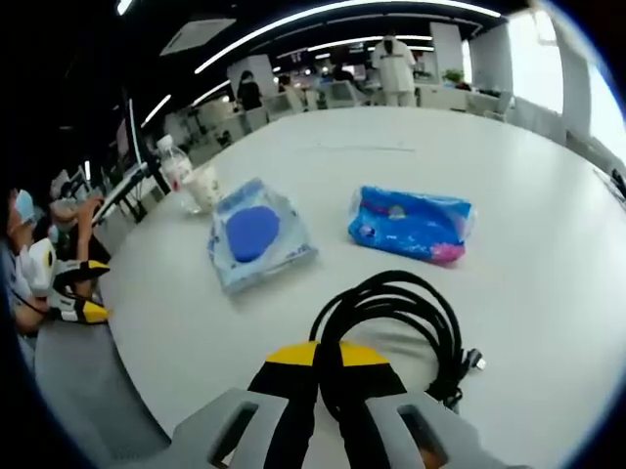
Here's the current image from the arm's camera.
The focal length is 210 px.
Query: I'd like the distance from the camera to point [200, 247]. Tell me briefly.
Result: It's about 28.5 cm away.
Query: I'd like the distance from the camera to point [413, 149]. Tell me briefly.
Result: It's roughly 37.4 cm from the lens.
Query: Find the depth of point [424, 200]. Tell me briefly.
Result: Close to 21.1 cm.
